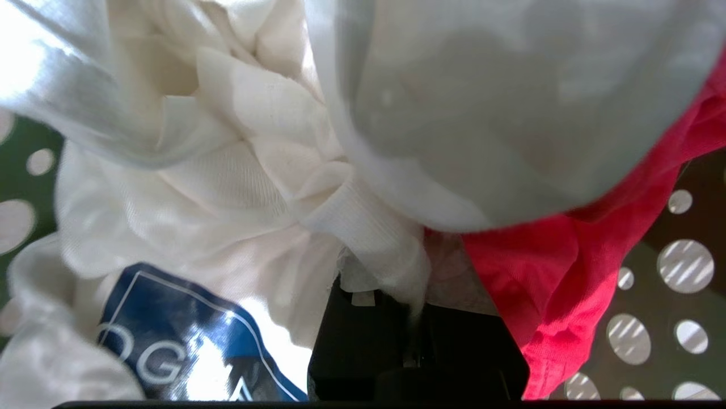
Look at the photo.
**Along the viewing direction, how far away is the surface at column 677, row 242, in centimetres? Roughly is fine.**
13 cm

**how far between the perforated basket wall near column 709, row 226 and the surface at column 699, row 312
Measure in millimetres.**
29 mm

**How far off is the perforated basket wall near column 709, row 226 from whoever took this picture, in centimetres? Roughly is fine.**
12 cm

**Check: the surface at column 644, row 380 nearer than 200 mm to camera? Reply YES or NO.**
YES

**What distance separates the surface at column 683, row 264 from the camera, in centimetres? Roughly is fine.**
13 cm

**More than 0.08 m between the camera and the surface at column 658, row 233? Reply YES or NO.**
YES

